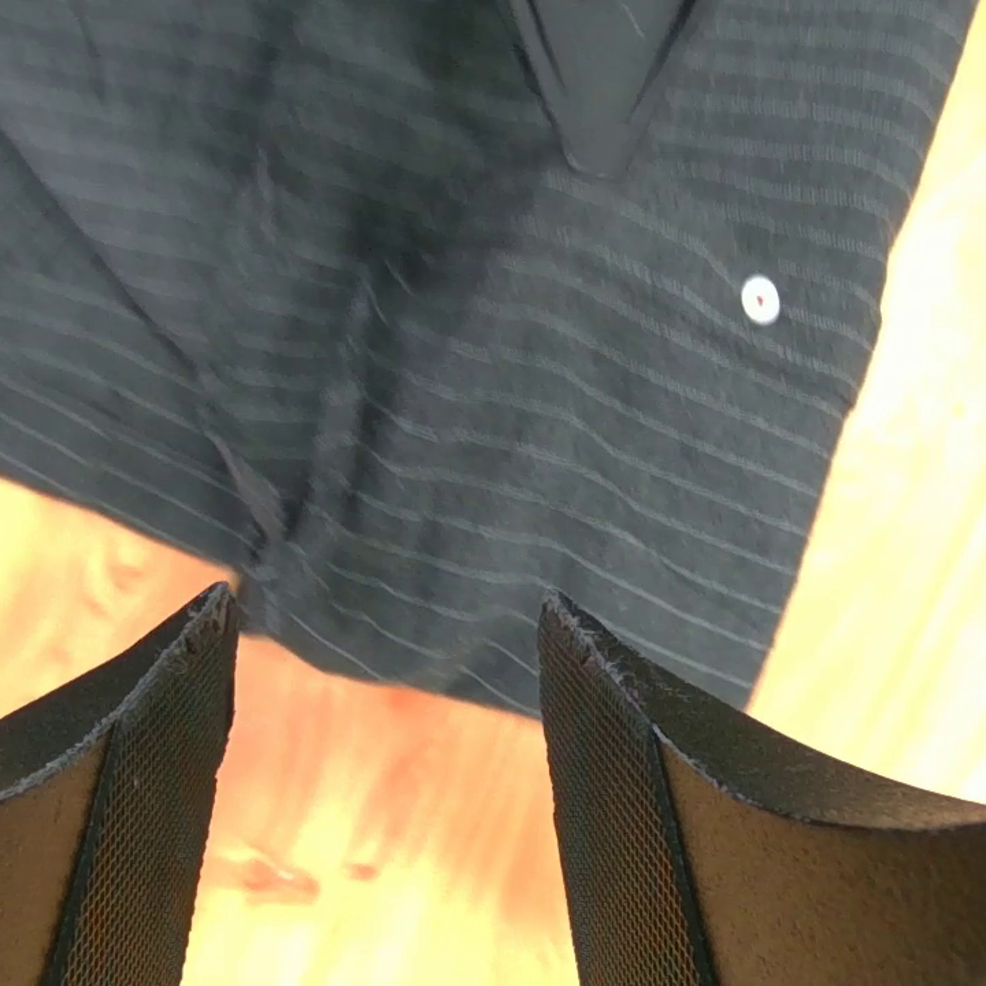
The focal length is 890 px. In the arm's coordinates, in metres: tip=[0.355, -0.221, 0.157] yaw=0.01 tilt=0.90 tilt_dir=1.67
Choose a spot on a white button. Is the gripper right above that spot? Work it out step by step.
White button: at (756, 289)
Going straight down, the gripper lands at: (429, 571)
Gap right in the picture: about 0.093 m
Gap up in the picture: about 0.082 m
Picture right, in the arm's axes = (cos(yaw), sin(yaw)) = (cos(0.01), sin(0.01)) = (1.000, 0.010)
Picture up, in the arm's axes = (-sin(yaw), cos(yaw)) = (-0.010, 1.000)
Move = gap right * picture right + gap up * picture up = 0.093 * (1.000, 0.010) + 0.082 * (-0.010, 1.000) = (0.092, 0.083) m
Goal = tip + move = (0.355, -0.221) + (0.092, 0.083) = (0.447, -0.138) m
Length of the move = sqrt(0.092^2 + 0.083^2) = 0.124 m
Lined up (within 0.02 m)? 0.124 >= 0.02, so no
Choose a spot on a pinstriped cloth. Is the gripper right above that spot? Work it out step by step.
Pinstriped cloth: at (178, 255)
Going straight down, the gripper lands at: (429, 571)
Gap right in the picture: about -0.076 m
Gap up in the picture: about 0.096 m
Picture right, in the arm's axes = (cos(yaw), sin(yaw)) = (cos(0.01), sin(0.01)) = (1.000, 0.010)
Picture up, in the arm's axes = (-sin(yaw), cos(yaw)) = (-0.010, 1.000)
Move = gap right * picture right + gap up * picture up = -0.076 * (1.000, 0.010) + 0.096 * (-0.010, 1.000) = (-0.077, 0.095) m
Goal = tip + move = (0.355, -0.221) + (-0.077, 0.095) = (0.278, -0.126) m
Length of the move = sqrt((-0.077)^2 + 0.095^2) = 0.122 m
Lined up (within 0.02 m)? 0.122 >= 0.02, so no
